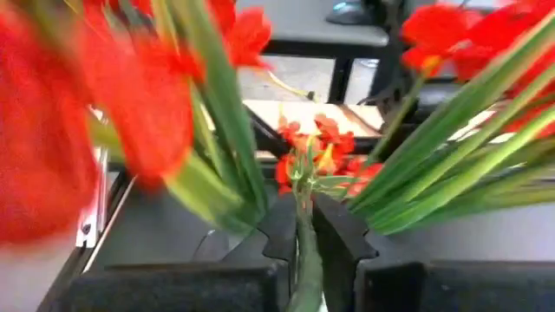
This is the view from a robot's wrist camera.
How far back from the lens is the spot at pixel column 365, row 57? 62.3 cm, roughly.
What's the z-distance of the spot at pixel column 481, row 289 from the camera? That's 3.5 cm.
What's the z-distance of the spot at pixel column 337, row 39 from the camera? Looks like 59.8 cm.
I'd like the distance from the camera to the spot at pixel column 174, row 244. Its depth is about 29.8 cm.
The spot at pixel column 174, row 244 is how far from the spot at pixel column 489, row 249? It's about 34.7 cm.
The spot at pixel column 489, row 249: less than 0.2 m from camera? no
